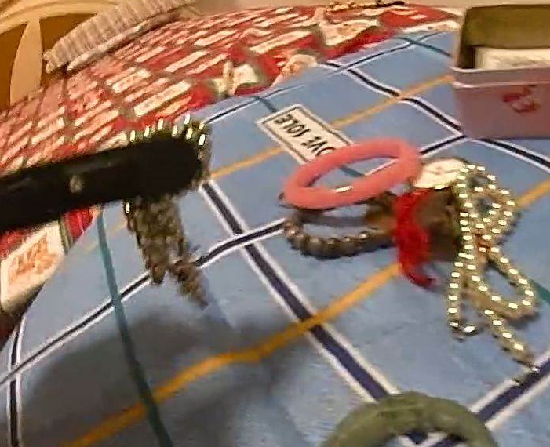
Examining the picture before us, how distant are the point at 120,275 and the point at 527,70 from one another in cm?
25.5

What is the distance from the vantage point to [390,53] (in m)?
0.41

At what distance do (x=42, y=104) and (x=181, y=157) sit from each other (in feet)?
4.66

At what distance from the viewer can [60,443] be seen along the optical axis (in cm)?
18.4

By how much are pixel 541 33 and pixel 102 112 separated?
653 mm

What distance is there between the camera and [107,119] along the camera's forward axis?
0.65 meters

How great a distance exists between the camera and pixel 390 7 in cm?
68.2

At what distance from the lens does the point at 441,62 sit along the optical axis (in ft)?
1.24

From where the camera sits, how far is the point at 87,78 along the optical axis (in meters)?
1.34

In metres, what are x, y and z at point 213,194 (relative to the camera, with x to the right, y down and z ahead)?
(-0.040, -0.020, 0.309)

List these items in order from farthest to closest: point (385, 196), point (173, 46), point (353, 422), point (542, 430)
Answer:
point (173, 46), point (385, 196), point (353, 422), point (542, 430)

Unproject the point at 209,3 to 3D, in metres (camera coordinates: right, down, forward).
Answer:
(-0.384, -1.131, 2.277)

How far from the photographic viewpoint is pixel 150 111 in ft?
1.82

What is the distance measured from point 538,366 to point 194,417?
12.8cm

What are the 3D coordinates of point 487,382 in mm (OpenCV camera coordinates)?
(70, 52, 142)

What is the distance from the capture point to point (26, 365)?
24.0cm

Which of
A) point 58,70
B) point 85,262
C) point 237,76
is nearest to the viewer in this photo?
point 85,262

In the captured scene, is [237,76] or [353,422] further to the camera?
[237,76]

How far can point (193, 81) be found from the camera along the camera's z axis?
22.98 inches

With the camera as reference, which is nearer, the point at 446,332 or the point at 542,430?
the point at 542,430

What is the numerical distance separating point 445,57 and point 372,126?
0.12 metres

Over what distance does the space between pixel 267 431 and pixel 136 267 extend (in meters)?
0.14

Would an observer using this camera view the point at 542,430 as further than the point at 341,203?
No
